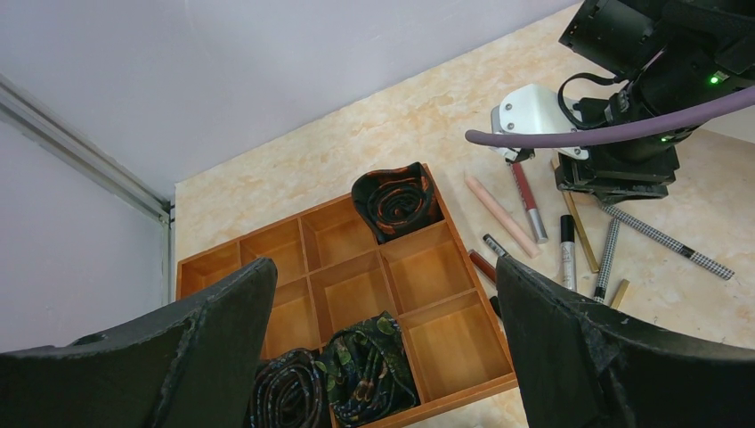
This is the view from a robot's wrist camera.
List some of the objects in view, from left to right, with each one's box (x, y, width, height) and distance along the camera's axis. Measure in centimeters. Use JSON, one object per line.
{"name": "wooden compartment tray", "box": [176, 187, 340, 240], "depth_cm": 45.1}
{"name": "rolled dark belt", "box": [250, 349, 80, 79], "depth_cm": 36.8}
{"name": "rolled dark belt", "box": [352, 162, 90, 81], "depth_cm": 44.6}
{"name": "red marker", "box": [509, 163, 39, 81], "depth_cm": 44.8}
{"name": "checkered paper straw", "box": [593, 218, 27, 85], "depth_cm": 40.6}
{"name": "checkered paper straw", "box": [601, 205, 134, 75], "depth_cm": 36.7}

